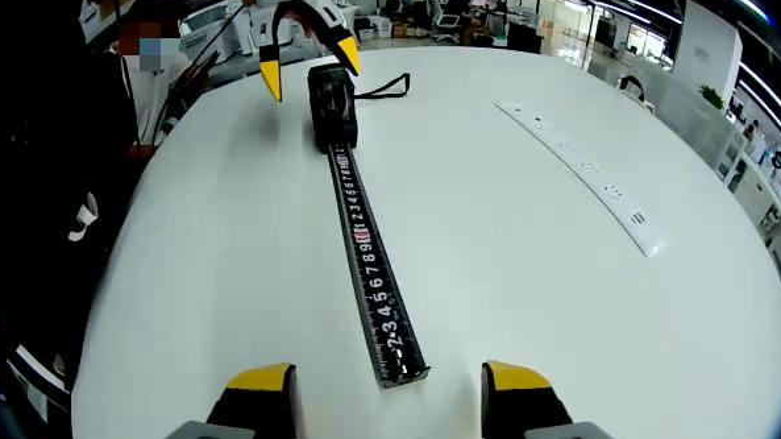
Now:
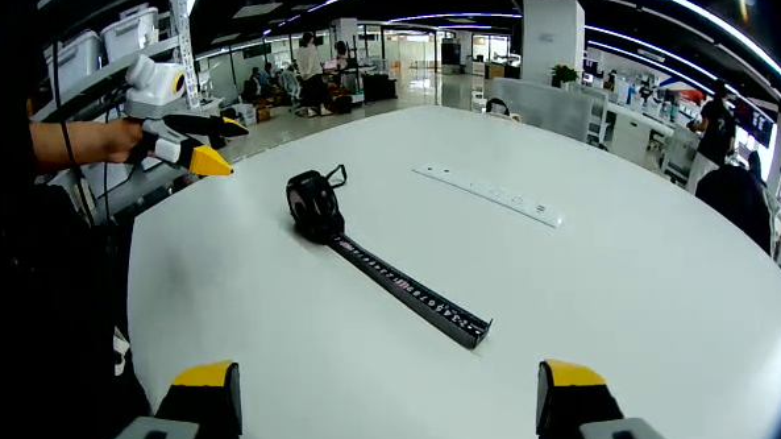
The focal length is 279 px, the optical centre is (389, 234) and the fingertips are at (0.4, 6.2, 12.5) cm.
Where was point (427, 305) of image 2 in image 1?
[368, 280]
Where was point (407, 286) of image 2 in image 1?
[366, 242]
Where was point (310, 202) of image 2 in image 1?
[315, 97]
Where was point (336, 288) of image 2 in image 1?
[301, 204]
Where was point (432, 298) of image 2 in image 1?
[383, 276]
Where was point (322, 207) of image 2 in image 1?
[328, 105]
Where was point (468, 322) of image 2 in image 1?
[400, 342]
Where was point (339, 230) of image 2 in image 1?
[348, 141]
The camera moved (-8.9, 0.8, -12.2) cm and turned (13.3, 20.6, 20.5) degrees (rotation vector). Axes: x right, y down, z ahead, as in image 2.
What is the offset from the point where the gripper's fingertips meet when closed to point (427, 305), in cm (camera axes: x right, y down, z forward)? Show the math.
Same point in image 1: (368, 280)
Lens distortion: small
Corrected for the turn = (368, 280) rotated by (-13.3, -20.6, -20.5) degrees = (290, 383)
Disparity in x = 290 - 427 = -137 px
Pixels from centre = 290 - 389 = -99 px
Depth = (focal length * move right - pixels from centre * move ahead) / disparity = (279 * (-8.9) - (-99) * (-12.2)) / (-137) = (-2483.1 - 1207.8) / (-137) = -3690.9 / (-137) = 26.9 cm
Right of the camera: about 3.7 cm
Down from the camera: about 7.0 cm
Offset = (right, down, depth) - fingertips = (3.7, 7.0, 26.9) - (0.4, 6.2, 12.5) = (3.3, 0.8, 14.4) cm
Is that point where the fingertips would close? no
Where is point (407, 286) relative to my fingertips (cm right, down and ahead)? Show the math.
Same point in image 1: (366, 242)
Lens distortion: small
Corrected for the turn = (366, 242) rotated by (-13.3, -20.6, -20.5) degrees = (274, 340)
Disparity in x = 274 - 407 = -133 px
Pixels from centre = 274 - 389 = -115 px
Depth = (focal length * move right - pixels from centre * move ahead) / disparity = (279 * (-8.9) - (-115) * (-12.2)) / (-133) = (-2483.1 - 1403) / (-133) = -3886.1 / (-133) = 29.2 cm
Right of the camera: about 1.9 cm
Down from the camera: about 5.6 cm
Offset = (right, down, depth) - fingertips = (1.9, 5.6, 29.2) - (0.4, 6.2, 12.5) = (1.5, -0.6, 16.7) cm
Is that point where the fingertips would close? no
